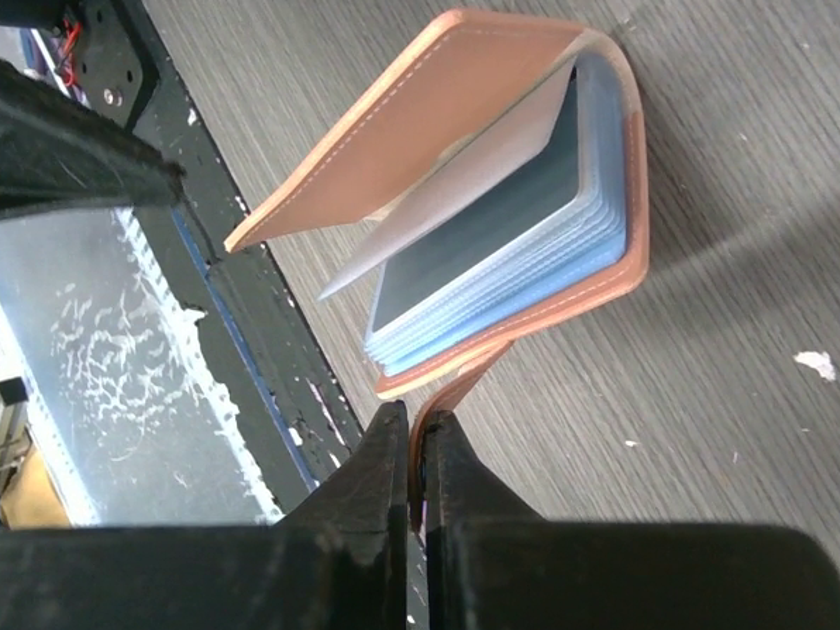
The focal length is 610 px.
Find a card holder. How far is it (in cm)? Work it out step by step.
Position in the image: (455, 126)
Endpoints: (370, 321), (625, 60)
Apparent size = √((625 - 370)² + (321 - 60)²) = 365 px
Physical size ≈ 10.7 cm
Depth = focal length × physical size / apparent size = 610 × 10.7 / 365 = 17.9 cm
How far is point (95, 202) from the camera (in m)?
0.147
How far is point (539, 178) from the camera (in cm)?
15.0
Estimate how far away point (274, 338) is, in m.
0.326
